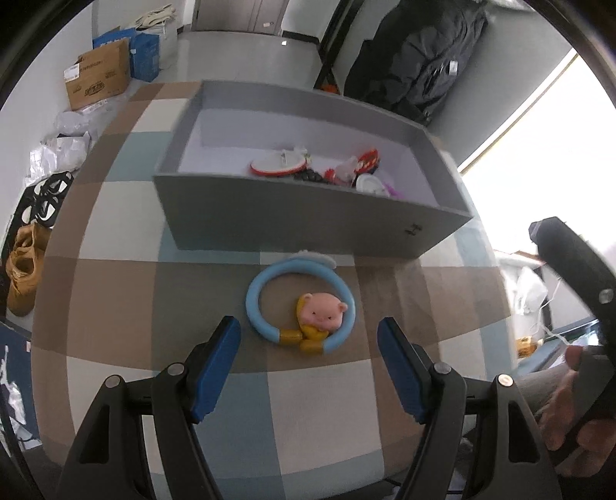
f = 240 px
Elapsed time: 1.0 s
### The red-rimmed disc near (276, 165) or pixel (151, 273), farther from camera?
red-rimmed disc near (276, 165)

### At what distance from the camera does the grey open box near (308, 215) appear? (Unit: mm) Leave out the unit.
112

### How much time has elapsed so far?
1.0 s

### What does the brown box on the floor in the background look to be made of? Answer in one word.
Cardboard

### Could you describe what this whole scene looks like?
A round table with a checked brown, blue and cream covering holds a grey open box with small trinkets inside and a light blue ring decorated with a pink pig figure. Two dark gripper fingers with blue pads reach in from the bottom edge. Around the table are shoes, boxes, plastic bags and a dark item hanging by the wall, and part of a person's hand shows at the right.

